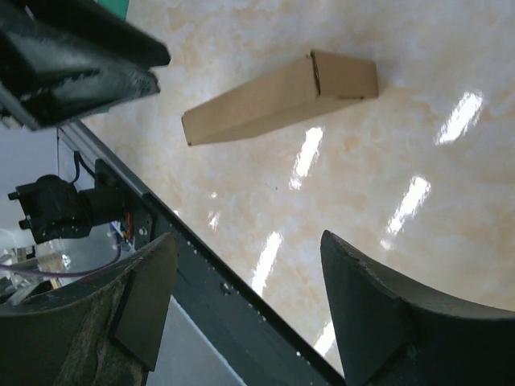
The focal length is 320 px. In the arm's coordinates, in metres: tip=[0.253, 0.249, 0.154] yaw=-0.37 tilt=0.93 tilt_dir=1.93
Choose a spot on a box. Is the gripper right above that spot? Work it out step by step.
Box: pixel (324, 82)
Where the gripper would land: (368, 191)
Offset right in the picture ≈ 0.000 m
Offset up in the picture ≈ 0.076 m
Picture right, in the arm's axes = (cos(yaw), sin(yaw)) = (cos(-0.37), sin(-0.37)) = (0.932, -0.362)
Picture up, in the arm's axes = (-sin(yaw), cos(yaw)) = (0.362, 0.932)
Move = offset right · picture right + offset up · picture up = 0.000 · (0.932, -0.362) + 0.076 · (0.362, 0.932) = (0.028, 0.071) m
Target = tip + move = (0.253, 0.249) + (0.028, 0.071) = (0.281, 0.320) m
Distance to move = √(0.028² + 0.071²) = 0.076 m
Lined up (within 0.02 m)? 0.076 ≥ 0.02, so no
